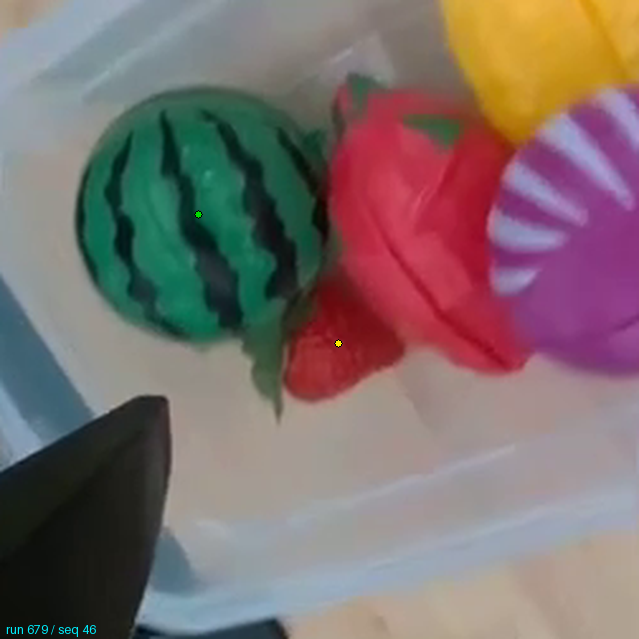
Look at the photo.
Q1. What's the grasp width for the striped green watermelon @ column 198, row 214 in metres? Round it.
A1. 0.06

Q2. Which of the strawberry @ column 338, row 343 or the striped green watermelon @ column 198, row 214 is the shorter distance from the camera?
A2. striped green watermelon

